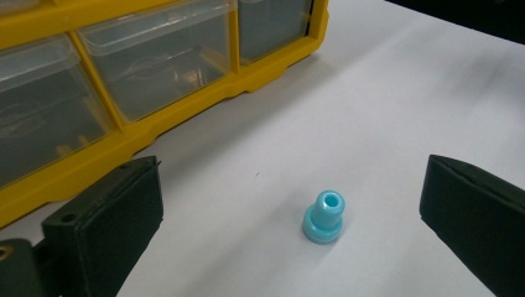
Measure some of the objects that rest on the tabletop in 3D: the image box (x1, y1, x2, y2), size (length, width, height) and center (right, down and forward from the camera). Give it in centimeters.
1. light blue plastic piece: [302, 191, 345, 244]; [2.2, 2.2, 3.6]; [4.0, 4.8, 17.5] cm

